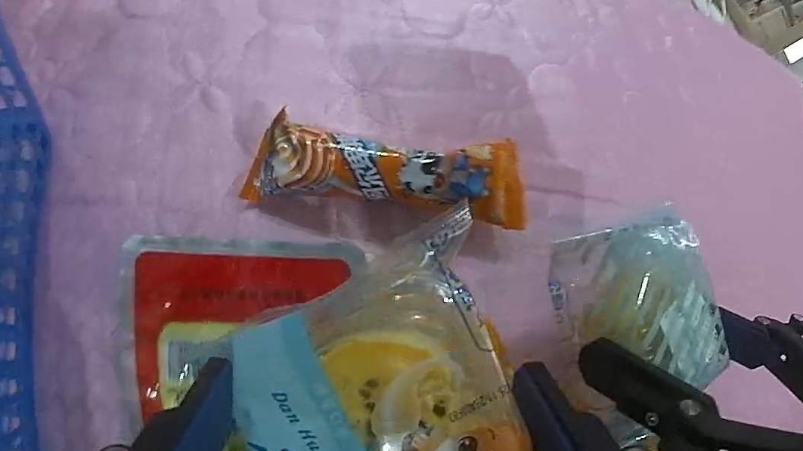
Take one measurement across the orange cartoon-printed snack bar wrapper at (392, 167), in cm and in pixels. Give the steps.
Actual size: about 10.3 cm
Endpoints: (255, 154), (522, 180)
Apparent size = sqrt((522 - 255)^2 + (180 - 154)^2) = 268 px
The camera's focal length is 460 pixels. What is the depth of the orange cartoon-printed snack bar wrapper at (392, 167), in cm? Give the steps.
Distance = focal length * actual size / apparent size = 460 * 10.3 / 268 = 17.7 cm
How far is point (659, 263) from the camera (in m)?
0.14
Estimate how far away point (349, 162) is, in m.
0.16
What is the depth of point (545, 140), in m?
0.22
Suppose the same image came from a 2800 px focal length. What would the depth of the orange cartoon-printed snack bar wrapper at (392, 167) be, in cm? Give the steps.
Distance = focal length * actual size / apparent size = 2800 * 10.3 / 268 = 107.6 cm
